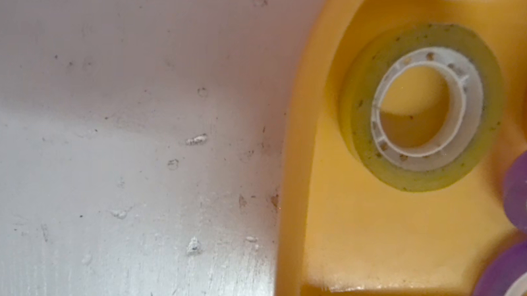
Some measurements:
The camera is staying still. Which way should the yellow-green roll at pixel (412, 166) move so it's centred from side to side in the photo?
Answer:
left
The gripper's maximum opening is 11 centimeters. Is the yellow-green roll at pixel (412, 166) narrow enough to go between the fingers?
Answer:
Yes
